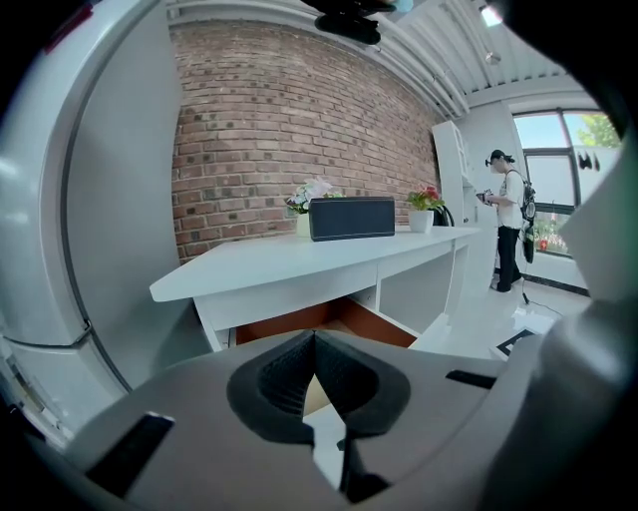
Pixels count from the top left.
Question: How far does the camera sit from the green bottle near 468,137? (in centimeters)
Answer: No green bottle in view.

Question: Which is the far one, the spot at pixel 366,182 or the brick wall near 290,119?
Answer: The spot at pixel 366,182.

Question: Quick one: depth of the black speaker? (in centimeters)
Answer: 35.8 cm.

